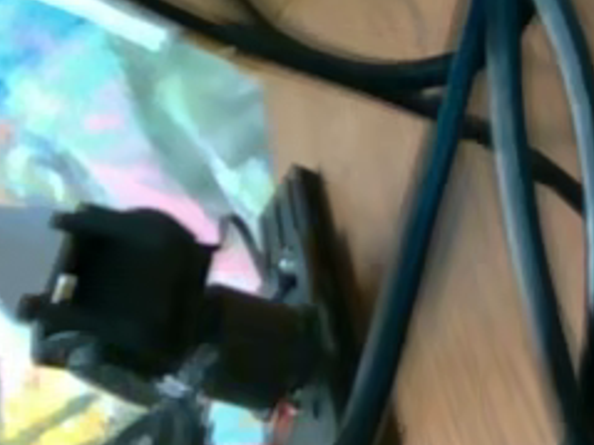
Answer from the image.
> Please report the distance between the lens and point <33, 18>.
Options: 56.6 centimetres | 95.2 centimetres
95.2 centimetres
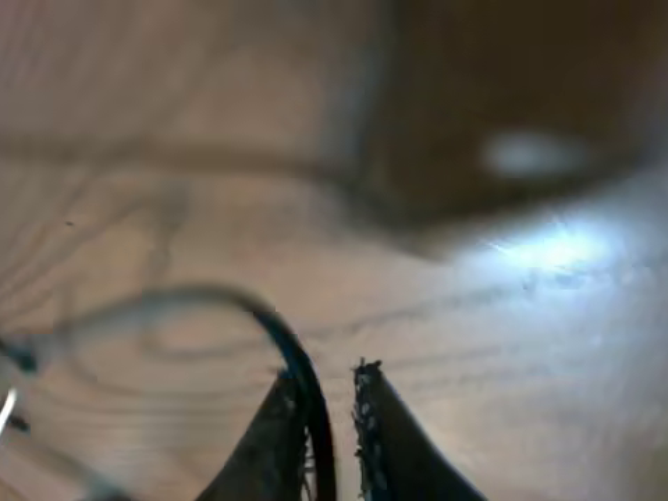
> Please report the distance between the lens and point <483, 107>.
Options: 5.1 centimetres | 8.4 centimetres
8.4 centimetres
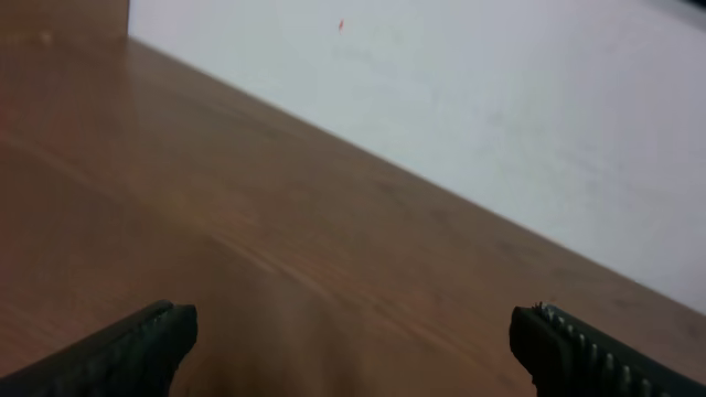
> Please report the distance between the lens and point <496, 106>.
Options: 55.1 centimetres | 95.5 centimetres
55.1 centimetres
